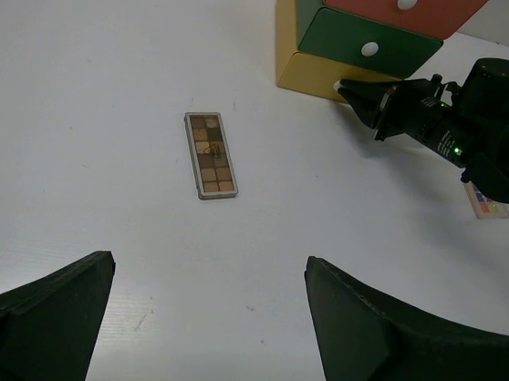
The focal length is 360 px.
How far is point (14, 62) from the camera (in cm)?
47.0
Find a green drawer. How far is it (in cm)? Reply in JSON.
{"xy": [337, 36], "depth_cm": 47.4}
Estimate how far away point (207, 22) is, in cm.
58.5
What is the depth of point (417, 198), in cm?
56.2
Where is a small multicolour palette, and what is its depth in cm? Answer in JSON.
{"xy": [208, 145], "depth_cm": 49.1}
